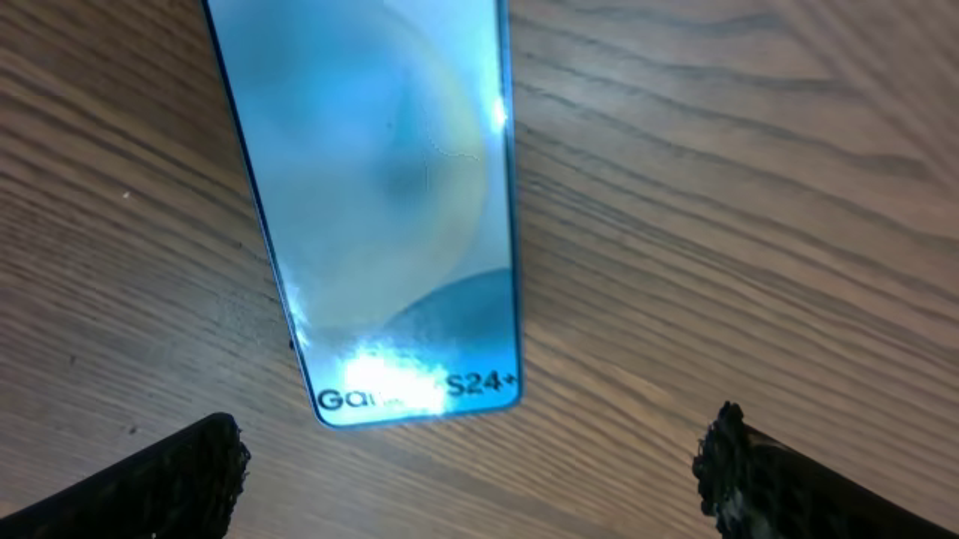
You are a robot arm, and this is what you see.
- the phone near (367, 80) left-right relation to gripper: left
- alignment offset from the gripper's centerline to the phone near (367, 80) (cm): left: 3 / up: 6
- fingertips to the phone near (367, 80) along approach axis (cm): 6
